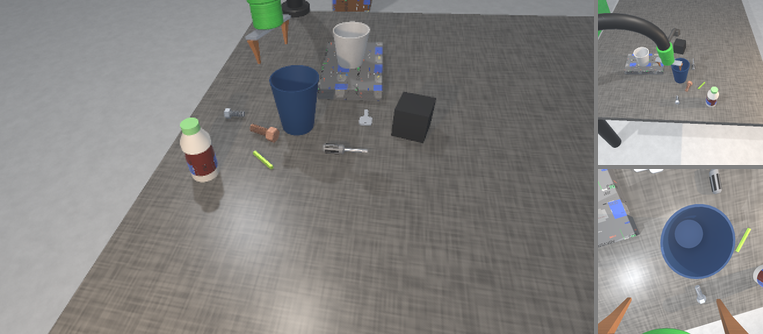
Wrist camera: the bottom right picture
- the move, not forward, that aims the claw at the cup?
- 3.7 cm right; 2.7 cm up
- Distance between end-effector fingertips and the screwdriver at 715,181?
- Roughly 20.6 cm
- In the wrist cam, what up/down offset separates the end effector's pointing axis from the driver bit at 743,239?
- 2.7 cm up
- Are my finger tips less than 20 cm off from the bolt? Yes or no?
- Yes
